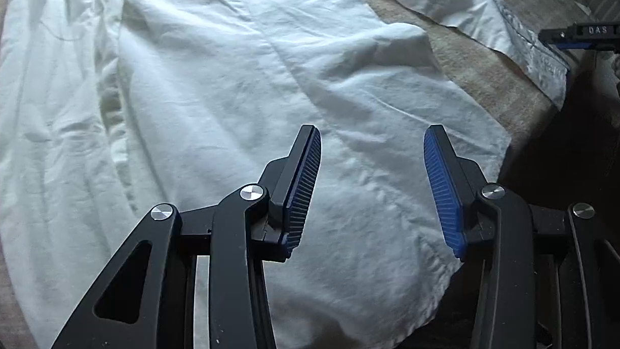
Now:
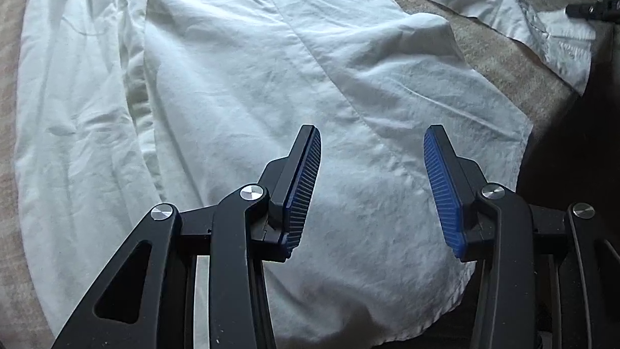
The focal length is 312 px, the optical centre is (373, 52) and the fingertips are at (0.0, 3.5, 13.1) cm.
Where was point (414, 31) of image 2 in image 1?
[390, 42]
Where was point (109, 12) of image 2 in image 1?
[86, 17]
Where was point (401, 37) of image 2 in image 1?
[376, 48]
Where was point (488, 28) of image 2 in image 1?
[467, 38]
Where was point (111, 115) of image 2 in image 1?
[84, 123]
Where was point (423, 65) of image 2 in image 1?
[399, 77]
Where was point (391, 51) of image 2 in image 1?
[366, 62]
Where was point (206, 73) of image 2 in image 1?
[179, 82]
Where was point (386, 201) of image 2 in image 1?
[357, 216]
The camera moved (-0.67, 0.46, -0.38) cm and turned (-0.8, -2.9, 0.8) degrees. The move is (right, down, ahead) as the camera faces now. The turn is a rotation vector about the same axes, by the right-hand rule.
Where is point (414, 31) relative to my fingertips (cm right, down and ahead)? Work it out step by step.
Same point in image 1: (390, 42)
Lens distortion: small
Corrected for the turn = (390, 42) rotated by (0.8, 2.9, -0.8) degrees = (406, 37)
Parallax in x = 406 - 414 = -8 px, too small to triangulate
Depth by eye ≈ 23.1 cm
Right of the camera = (x - centre x) × depth / focal length = (414 - 373) × 23.1 / 312 = 3.0 cm
Down from the camera = (y - centre y) × depth / focal length = (31 - 52) × 23.1 / 312 = -1.6 cm
Offset = (right, down, depth) - fingertips = (3.0, -1.6, 23.1) - (0.0, 3.5, 13.1) = (3.0, -5.1, 10.0) cm
Is that point where the fingertips would close? no
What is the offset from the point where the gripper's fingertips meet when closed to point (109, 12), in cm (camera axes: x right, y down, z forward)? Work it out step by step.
Same point in image 1: (86, 17)
Lens distortion: too large to triangulate
Depth by eye ≈ 15.4 cm
Right of the camera ≈ -18.0 cm
Down from the camera ≈ -2.7 cm
Offset = (right, down, depth) - fingertips = (-18.0, -2.7, 15.4) - (0.0, 3.5, 13.1) = (-18.0, -6.2, 2.3) cm
Is that point where the fingertips would close? no
